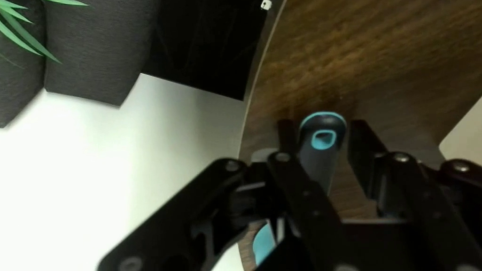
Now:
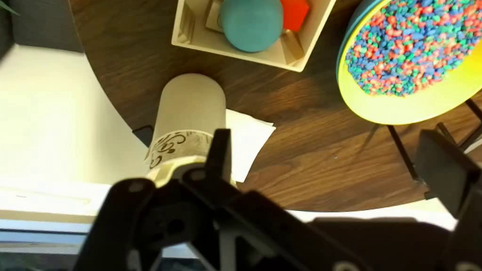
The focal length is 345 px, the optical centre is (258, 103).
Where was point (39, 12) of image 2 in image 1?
[79, 59]
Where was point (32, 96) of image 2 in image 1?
[54, 158]
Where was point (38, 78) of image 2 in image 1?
[65, 134]
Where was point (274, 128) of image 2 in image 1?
out of view
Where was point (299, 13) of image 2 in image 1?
out of view
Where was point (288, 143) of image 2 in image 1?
out of view
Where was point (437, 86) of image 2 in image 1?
out of view
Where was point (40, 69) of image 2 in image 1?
[68, 123]
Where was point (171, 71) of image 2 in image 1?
hidden
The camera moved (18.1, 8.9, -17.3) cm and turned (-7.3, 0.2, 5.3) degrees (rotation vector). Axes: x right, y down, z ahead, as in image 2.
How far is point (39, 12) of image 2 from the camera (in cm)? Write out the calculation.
Match in image 1: (79, 59)
Lens distortion: small
With the camera's turn undone = (79, 59) rotated by (7.3, -0.2, -5.3) degrees = (68, 31)
Shift in x = 68 − 39 = 29 px
Pixels from centre = 68 − 258 = -190 px
Depth = (focal length × move right − pixels from centre × move ahead) / shift = (345 × 18.1 − (-190) × (-17.3)) / 29 = (6244.5 − 3287) / 29 = 2957.5 / 29 = 102.0 cm
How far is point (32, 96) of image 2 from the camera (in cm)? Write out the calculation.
Match in image 1: (54, 158)
Lens distortion: small
With the camera's turn undone = (54, 158) rotated by (7.3, -0.2, -5.3) degrees = (59, 132)
Shift in y = 132 − 96 = 36 px
Pixels from centre = 132 − 103 = 29 px
Depth = (focal length × move down − pixels from centre × move ahead) / shift = (345 × 8.9 − 29 × (-17.3)) / 36 = (3070.5 − (-501.7)) / 36 = 3572.2 / 36 = 99.2 cm
